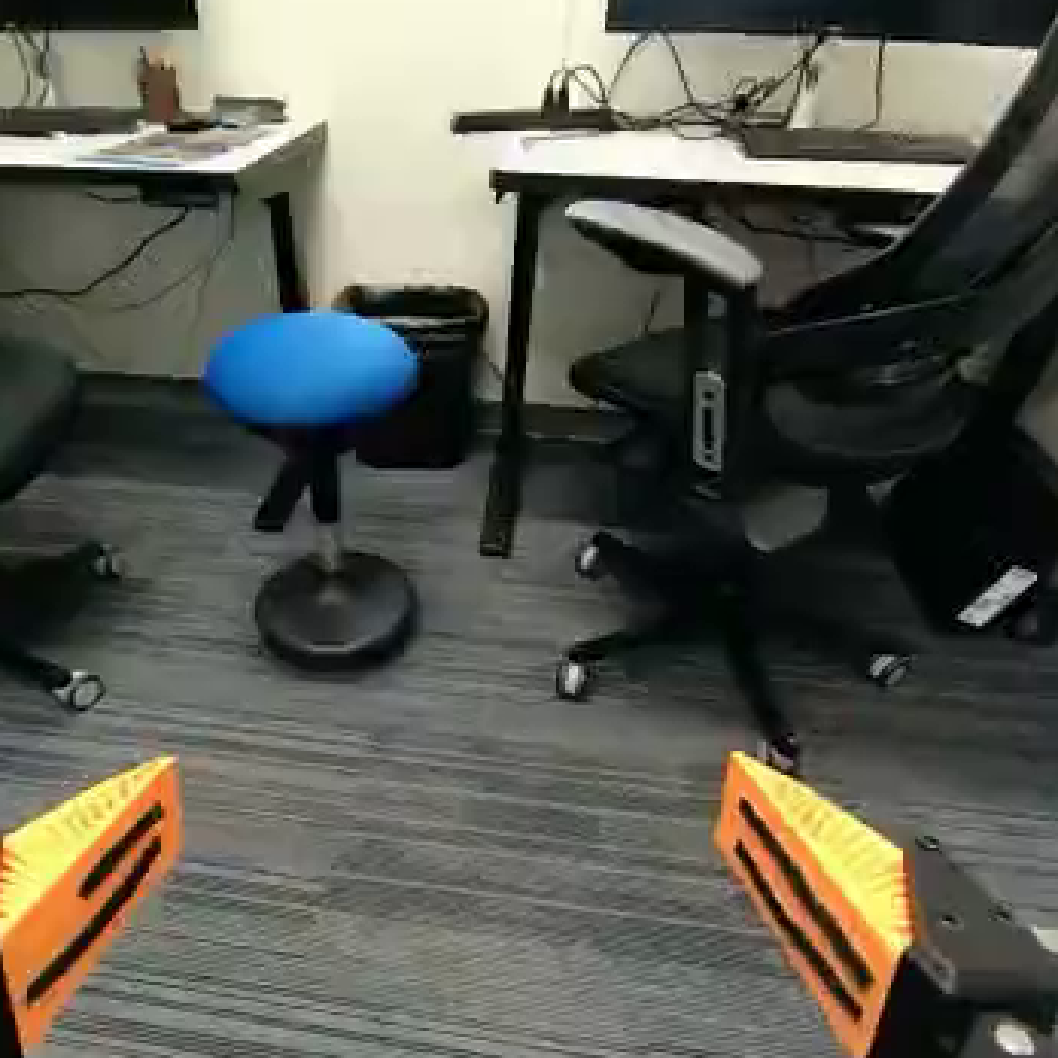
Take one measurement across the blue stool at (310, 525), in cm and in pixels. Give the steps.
True size ≈ 60.3 cm
Opposite edges: (310, 314), (310, 667)
Size in the image = 667 - 314 = 353 px
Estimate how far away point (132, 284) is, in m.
2.014
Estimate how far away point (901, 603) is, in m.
1.553
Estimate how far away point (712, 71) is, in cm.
148.5
